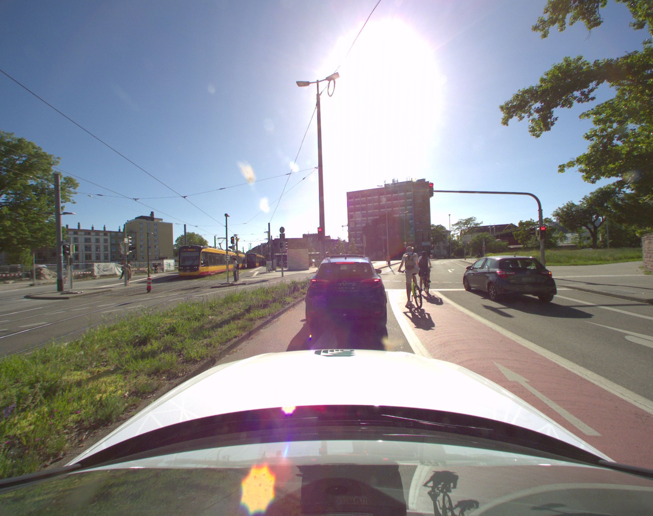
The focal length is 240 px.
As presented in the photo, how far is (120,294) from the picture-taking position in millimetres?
13465

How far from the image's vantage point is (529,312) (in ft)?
21.3

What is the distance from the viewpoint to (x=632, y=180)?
445 inches

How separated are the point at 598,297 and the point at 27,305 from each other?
22.3 meters

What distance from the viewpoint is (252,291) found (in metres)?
9.29

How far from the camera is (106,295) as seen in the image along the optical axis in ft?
43.6

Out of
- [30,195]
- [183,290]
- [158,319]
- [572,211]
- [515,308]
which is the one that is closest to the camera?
[158,319]

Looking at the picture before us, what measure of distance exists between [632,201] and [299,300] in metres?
16.3

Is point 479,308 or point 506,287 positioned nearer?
point 479,308

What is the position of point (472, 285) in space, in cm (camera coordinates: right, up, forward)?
(607, -121, 1047)

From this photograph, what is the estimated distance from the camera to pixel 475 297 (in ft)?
28.6

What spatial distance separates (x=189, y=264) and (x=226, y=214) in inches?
445

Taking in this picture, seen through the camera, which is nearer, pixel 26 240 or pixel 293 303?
pixel 293 303

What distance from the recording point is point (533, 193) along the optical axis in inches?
595

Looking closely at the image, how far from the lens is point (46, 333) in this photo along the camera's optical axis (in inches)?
227

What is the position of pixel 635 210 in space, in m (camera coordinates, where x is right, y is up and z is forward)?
(14.81, 2.19, 11.88)

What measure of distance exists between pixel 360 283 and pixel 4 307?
49.8 ft

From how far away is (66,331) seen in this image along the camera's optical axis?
5.87 meters

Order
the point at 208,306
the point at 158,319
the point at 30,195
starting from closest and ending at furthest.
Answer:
the point at 158,319, the point at 208,306, the point at 30,195

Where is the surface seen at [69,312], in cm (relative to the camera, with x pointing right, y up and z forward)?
(-904, -191, 846)

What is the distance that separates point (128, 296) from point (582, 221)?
61.2m

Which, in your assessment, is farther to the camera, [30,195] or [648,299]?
[30,195]

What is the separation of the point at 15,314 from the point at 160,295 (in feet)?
14.4
